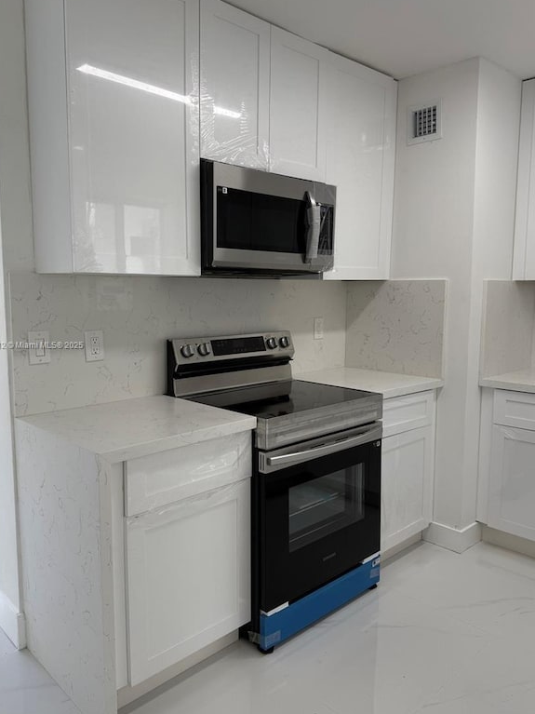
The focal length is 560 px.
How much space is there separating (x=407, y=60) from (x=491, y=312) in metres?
1.30

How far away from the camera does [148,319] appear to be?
2.35 metres

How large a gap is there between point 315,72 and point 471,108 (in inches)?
31.1

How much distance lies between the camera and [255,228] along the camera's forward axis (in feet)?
7.30

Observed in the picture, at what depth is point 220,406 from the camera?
222 cm

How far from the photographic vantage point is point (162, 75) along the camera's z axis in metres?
1.94

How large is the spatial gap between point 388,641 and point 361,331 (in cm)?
162

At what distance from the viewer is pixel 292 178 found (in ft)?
7.78

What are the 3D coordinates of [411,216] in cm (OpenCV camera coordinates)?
(76, -74, 296)

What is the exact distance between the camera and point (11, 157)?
1.91m

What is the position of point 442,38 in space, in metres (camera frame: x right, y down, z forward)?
(0.76, -1.39, 2.45)

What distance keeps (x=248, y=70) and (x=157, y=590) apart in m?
1.93

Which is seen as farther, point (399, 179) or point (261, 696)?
point (399, 179)

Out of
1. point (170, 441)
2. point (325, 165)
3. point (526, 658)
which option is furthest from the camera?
point (325, 165)

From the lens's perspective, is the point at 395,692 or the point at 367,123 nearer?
the point at 395,692

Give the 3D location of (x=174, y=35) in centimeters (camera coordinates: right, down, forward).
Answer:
(-33, -113, 196)

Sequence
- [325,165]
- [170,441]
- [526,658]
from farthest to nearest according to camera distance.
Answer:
[325,165] → [526,658] → [170,441]

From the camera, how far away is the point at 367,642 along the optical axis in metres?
2.18

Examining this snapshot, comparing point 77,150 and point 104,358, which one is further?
point 104,358

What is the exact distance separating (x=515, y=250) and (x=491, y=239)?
0.74ft

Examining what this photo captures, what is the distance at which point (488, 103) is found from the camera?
273cm

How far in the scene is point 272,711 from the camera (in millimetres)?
1821

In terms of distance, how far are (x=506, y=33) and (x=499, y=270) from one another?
1090mm
